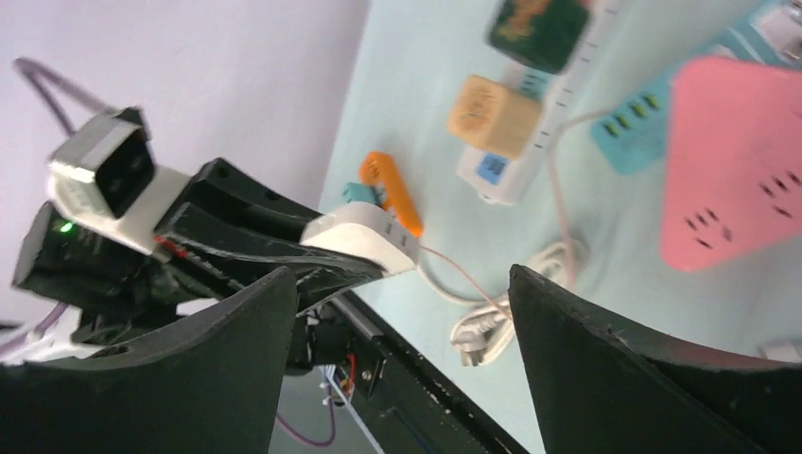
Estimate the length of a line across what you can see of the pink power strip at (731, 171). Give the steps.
Real span ≈ 11.6 cm
Edges: (731, 60), (731, 258)
Apparent span = 258 − 60 = 198 px
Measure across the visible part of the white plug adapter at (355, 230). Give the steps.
Real span ≈ 6.2 cm
Edges: (319, 217), (418, 254)
Apparent span = √((418 − 319)² + (254 − 217)²) = 106 px
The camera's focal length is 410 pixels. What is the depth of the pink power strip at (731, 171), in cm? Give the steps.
Distance from the camera = focal length × real span / apparent span = 410 × 11.6 / 198 = 24.0 cm
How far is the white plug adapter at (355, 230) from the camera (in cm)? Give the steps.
Distance from the camera = focal length × real span / apparent span = 410 × 6.2 / 106 = 24.0 cm
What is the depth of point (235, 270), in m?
0.246
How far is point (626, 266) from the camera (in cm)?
32.5
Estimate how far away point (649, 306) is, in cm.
30.7
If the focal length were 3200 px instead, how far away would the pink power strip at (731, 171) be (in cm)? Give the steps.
Distance from the camera = focal length × real span / apparent span = 3200 × 11.6 / 198 = 187.5 cm
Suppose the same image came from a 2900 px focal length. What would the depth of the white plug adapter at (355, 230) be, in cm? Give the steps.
Distance from the camera = focal length × real span / apparent span = 2900 × 6.2 / 106 = 169.6 cm
